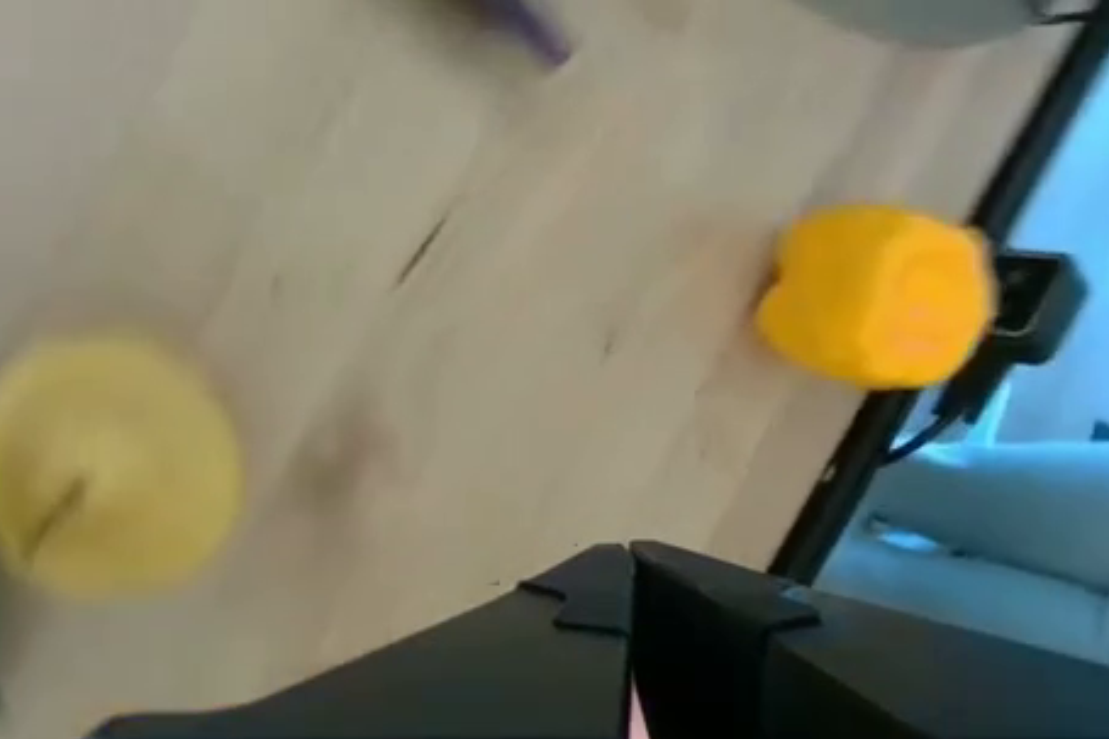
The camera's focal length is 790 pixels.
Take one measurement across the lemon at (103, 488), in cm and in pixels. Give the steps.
Physical size ≈ 7.6 cm
Edge pixels: (103, 335), (103, 598)
Size in the image = 598 - 335 = 263 px
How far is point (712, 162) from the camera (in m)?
0.338
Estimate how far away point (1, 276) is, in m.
0.237
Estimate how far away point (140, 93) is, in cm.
24.2
